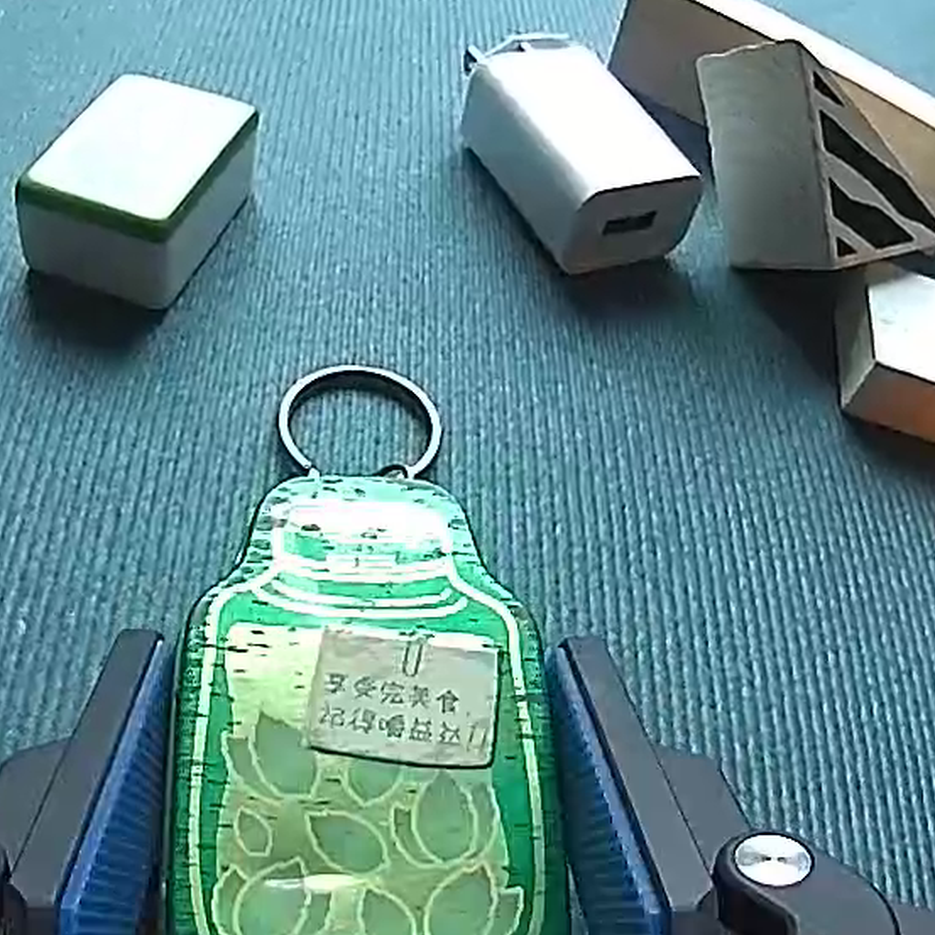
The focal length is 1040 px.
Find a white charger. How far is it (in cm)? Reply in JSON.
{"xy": [563, 137], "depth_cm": 18.1}
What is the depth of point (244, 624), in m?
0.111
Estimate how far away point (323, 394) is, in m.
0.162
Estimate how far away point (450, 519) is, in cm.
12.4
